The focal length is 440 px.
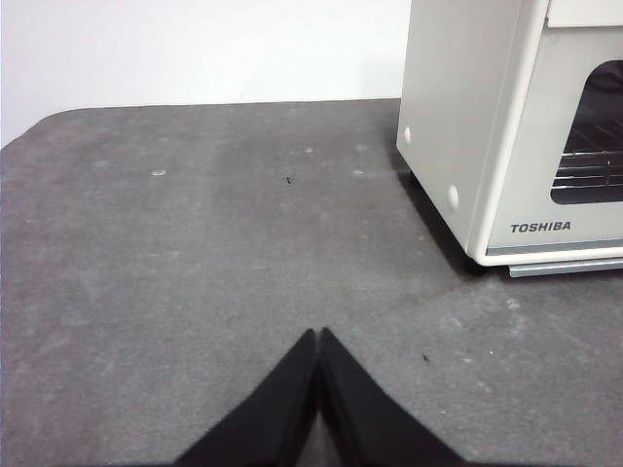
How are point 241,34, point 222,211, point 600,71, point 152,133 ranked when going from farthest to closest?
point 241,34
point 152,133
point 222,211
point 600,71

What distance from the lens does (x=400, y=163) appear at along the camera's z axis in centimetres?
51.0

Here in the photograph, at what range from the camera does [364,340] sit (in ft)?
0.93

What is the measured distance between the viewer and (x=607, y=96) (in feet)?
0.81

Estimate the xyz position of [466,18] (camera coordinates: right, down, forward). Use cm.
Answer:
(9.5, -13.9, 28.6)

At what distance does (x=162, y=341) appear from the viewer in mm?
284

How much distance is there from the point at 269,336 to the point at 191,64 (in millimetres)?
521

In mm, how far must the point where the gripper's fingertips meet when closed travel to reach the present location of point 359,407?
45

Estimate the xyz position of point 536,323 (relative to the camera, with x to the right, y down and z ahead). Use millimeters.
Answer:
(145, 60, 296)

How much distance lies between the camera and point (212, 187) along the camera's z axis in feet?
1.53

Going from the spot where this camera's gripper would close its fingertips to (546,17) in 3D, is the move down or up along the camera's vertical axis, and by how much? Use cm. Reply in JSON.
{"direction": "up", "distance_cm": 13.5}

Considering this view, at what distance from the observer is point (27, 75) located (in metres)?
0.65

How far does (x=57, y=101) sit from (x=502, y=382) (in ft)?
2.34

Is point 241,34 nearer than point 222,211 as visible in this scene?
No

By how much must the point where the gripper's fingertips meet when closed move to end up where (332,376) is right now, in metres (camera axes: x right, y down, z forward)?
(0.002, 0.000, -0.032)

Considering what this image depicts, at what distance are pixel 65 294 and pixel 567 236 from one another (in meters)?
0.36

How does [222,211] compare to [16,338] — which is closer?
[16,338]

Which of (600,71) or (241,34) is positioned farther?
(241,34)

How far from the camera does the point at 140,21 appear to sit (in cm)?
62.7

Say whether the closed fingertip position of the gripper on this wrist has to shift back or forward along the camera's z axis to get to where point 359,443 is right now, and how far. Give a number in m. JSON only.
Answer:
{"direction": "back", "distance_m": 0.054}

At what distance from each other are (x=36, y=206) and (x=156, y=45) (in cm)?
33.0

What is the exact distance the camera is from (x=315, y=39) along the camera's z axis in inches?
26.15

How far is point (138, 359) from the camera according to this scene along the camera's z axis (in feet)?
0.89

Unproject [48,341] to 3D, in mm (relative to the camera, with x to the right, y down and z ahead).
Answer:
(-174, 69, 285)

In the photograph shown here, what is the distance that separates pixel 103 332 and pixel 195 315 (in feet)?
0.19

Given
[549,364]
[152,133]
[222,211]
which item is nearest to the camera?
[549,364]

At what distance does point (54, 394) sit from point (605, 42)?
35.3cm
